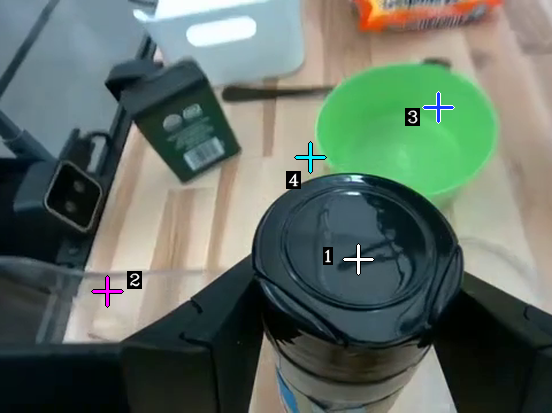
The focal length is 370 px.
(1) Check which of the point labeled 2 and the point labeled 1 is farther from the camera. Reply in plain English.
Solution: That's the point labeled 2.
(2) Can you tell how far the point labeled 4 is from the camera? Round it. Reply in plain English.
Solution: It's 31 cm away.
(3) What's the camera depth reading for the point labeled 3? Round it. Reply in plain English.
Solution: It's about 28 cm away.
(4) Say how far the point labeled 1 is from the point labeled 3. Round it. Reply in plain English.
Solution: About 24 cm.
